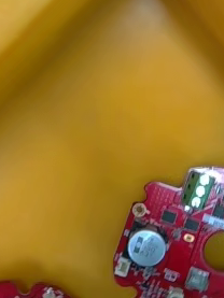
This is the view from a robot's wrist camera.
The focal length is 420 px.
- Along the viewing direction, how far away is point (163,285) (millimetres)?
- roughly 195 millimetres
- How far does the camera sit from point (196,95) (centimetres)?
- roughly 19.1 centimetres
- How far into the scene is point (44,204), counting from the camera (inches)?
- roughly 8.1 inches
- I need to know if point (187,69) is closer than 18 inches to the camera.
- yes
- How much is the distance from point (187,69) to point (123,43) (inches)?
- roughly 1.2 inches
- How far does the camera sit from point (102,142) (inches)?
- roughly 7.8 inches
